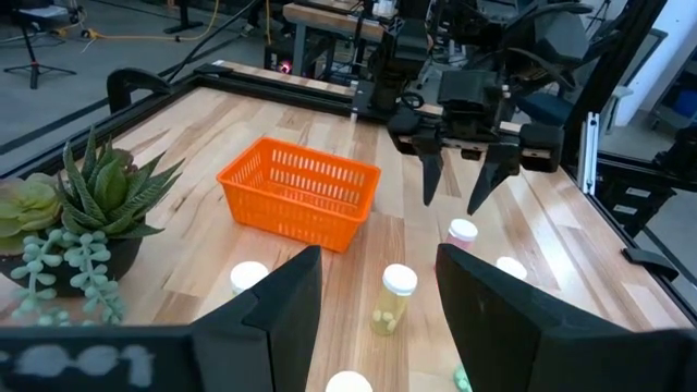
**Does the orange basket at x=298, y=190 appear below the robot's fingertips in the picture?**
no

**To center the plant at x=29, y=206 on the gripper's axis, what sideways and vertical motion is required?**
9.1 inches left / 1.2 inches down

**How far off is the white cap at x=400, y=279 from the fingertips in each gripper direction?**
1.1 inches right / 3.7 inches down / 5.4 inches forward

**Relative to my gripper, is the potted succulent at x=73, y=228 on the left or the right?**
left

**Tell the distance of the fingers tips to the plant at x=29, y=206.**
~10.4 inches

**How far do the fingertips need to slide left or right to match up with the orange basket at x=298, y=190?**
3.0 inches left

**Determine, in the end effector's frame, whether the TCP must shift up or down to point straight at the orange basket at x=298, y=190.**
down

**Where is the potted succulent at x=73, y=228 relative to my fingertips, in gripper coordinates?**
7.7 inches left / 1.7 inches down / 4.5 inches forward

